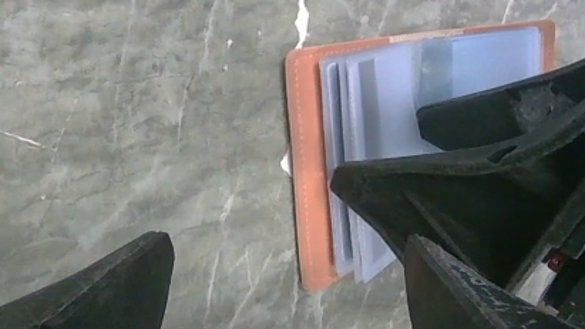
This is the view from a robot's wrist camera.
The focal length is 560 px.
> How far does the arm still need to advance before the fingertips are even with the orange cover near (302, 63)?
0.099 m
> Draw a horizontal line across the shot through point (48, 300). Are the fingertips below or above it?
above
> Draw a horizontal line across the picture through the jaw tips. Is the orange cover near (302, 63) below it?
no
